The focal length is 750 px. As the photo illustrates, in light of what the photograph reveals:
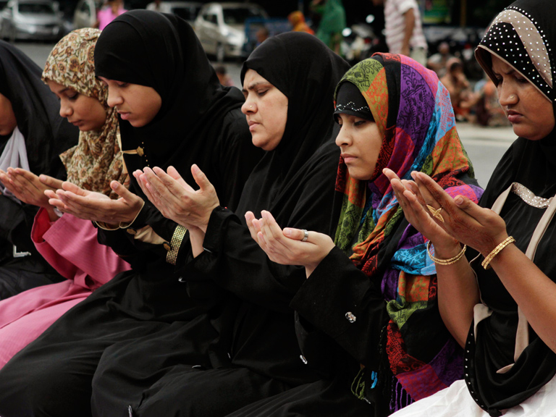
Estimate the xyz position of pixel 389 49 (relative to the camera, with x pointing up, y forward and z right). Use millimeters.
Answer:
(1595, 7590, 1113)

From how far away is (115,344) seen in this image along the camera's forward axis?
8.29ft

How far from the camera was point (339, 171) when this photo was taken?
2073 millimetres

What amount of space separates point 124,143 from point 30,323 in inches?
31.5

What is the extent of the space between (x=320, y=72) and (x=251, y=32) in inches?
556

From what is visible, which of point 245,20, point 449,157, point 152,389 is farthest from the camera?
point 245,20

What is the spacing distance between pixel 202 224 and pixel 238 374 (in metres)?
0.45

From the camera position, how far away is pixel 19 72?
10.8 ft

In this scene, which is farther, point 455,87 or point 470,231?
point 455,87

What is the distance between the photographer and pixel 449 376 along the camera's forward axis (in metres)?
1.81

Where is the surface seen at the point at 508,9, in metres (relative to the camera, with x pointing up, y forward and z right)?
(0.44, 1.67, 0.50)

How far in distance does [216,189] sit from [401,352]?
1.16 m

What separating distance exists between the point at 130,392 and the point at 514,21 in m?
1.52

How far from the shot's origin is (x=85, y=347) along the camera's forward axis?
2599 mm

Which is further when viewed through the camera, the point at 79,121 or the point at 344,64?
the point at 79,121

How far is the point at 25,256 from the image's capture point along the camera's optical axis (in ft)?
10.7

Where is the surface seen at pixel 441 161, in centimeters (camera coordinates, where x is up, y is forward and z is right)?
(12, 191, 41)

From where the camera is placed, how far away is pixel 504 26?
5.33ft

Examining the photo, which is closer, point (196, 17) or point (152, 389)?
point (152, 389)

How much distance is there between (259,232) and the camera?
1.85m

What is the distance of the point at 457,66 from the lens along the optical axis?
34.3 ft

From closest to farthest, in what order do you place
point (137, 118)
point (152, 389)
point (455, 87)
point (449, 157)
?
1. point (449, 157)
2. point (152, 389)
3. point (137, 118)
4. point (455, 87)

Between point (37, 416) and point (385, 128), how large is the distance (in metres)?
1.49
